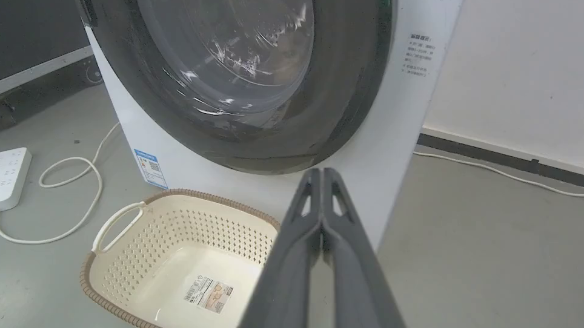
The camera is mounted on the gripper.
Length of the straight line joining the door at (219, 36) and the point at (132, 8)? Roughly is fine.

around 14 centimetres

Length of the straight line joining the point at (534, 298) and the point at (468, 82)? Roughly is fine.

around 57 centimetres

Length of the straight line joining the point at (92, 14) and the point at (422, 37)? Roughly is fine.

around 50 centimetres

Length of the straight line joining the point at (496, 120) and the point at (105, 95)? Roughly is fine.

around 144 centimetres

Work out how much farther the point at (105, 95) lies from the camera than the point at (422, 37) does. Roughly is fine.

around 92 centimetres

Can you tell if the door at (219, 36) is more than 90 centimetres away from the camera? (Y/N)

N

